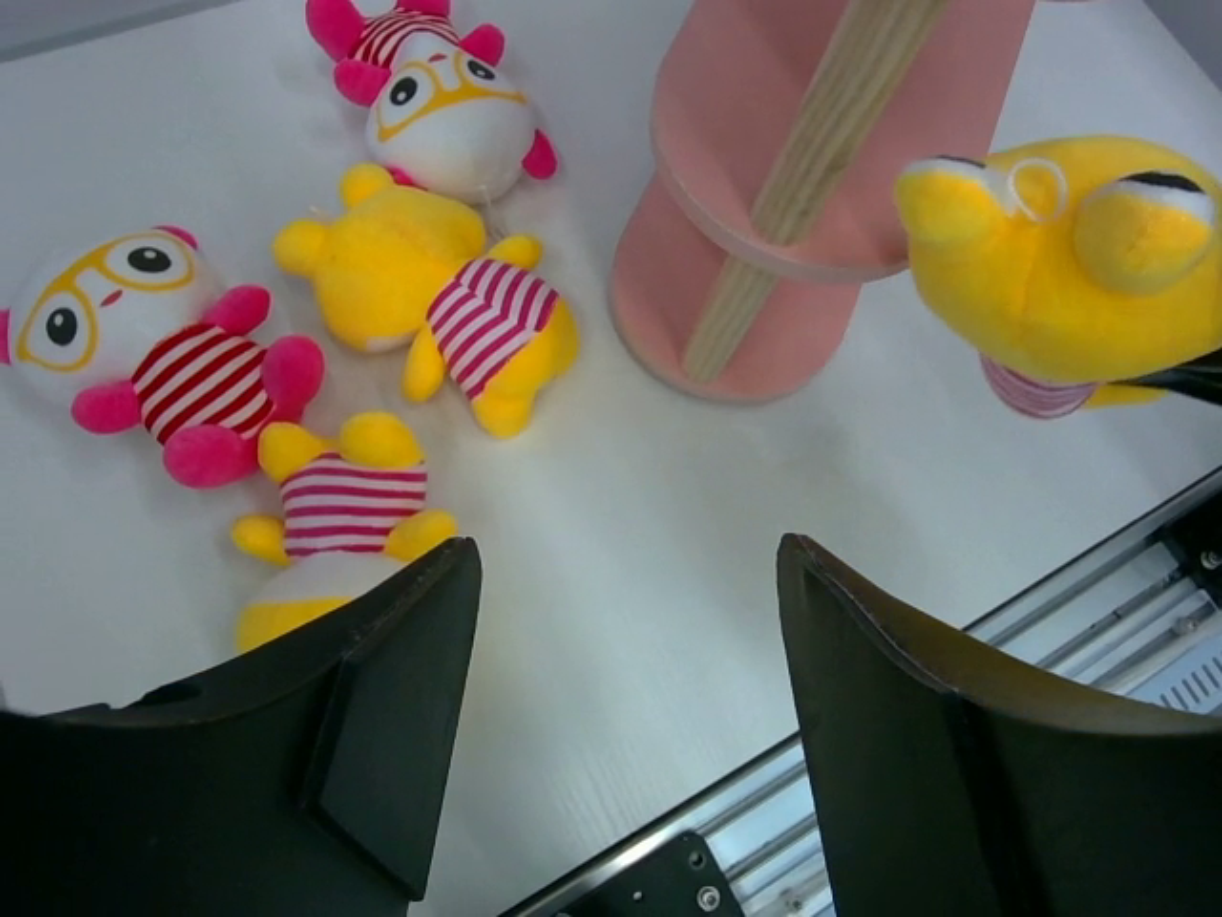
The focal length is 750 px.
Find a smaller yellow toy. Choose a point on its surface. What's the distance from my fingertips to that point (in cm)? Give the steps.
Where the fingertips would meet: at (625, 556), depth: about 14.9 cm
Smaller yellow toy: at (401, 272), depth: about 45.9 cm
Ahead = object depth - fingertip depth = 45.9 - 14.9 = 31.0 cm
Right of the fingertips: about -13.6 cm
Down from the fingertips: about -13.5 cm
Straight-line distance = sqrt(ahead^2 + right^2 + down^2) = sqrt(31.0^2 + (-13.6)^2 + (-13.5)^2) = 36.4 cm
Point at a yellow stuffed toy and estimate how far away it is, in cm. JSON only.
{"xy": [1066, 256], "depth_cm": 26.1}
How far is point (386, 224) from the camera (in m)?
0.463
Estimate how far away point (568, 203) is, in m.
0.579
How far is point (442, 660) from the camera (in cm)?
12.1
